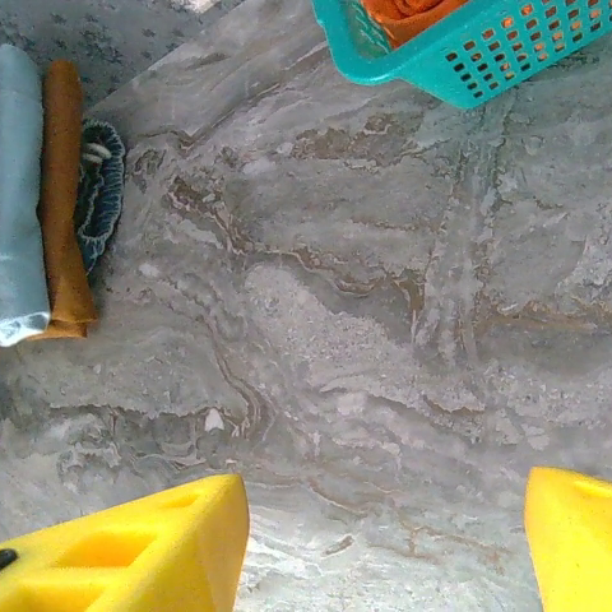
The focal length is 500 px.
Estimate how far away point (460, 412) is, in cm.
30.0
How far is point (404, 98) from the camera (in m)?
0.37
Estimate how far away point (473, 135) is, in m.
0.33
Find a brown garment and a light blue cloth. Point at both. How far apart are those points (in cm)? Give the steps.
Brown garment: at (70, 298), depth: about 47.5 cm
Light blue cloth: at (14, 305), depth: about 43.3 cm
Offset in the image plane: about 2.4 cm
Depth offset = 47.5 - 43.3 = 4.2 cm
Total distance = sqrt(offset in the image plane^2 + depth offset^2) = sqrt(2.4^2 + 4.2^2) = 4.8 cm
